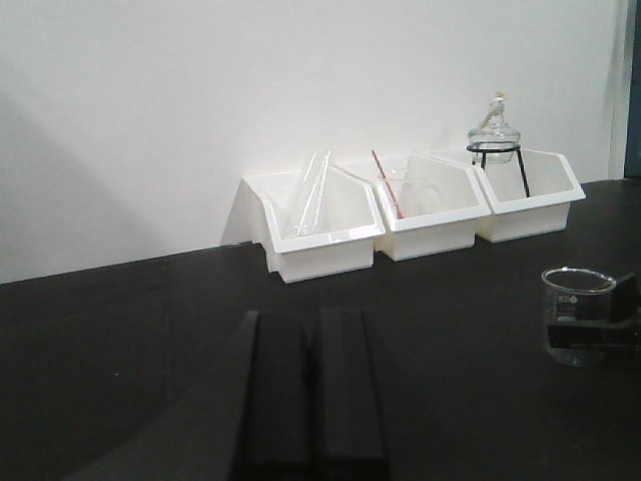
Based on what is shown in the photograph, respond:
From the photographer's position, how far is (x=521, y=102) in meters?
0.931

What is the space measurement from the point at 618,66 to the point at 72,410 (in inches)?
42.13

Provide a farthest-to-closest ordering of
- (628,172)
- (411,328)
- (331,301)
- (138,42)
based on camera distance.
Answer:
(628,172) → (138,42) → (331,301) → (411,328)

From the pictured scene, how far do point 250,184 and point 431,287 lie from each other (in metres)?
0.313

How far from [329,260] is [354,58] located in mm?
361

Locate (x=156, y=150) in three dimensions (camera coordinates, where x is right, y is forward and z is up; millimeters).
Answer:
(-236, 768, 105)

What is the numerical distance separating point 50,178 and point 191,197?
0.672 feet

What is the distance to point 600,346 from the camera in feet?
1.335

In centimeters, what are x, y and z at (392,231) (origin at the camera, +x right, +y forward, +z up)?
(11.1, 66.2, -1.8)

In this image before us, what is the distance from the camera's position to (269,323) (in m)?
0.108

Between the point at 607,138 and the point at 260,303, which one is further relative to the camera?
the point at 607,138

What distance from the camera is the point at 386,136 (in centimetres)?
87.2

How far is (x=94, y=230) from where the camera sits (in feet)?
2.533

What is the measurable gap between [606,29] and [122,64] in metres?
0.874

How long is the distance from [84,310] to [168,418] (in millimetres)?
625

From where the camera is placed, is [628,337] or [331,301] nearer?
[628,337]

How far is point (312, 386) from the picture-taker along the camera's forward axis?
0.289 feet

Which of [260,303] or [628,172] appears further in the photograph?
[628,172]

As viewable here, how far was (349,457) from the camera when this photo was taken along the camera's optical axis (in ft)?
0.232

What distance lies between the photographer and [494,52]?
88.8cm

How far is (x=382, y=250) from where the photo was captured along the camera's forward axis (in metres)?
0.728

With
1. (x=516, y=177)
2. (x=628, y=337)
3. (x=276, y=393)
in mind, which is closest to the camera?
(x=276, y=393)

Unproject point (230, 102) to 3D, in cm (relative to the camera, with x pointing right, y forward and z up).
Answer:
(-12.4, 78.1, 18.3)
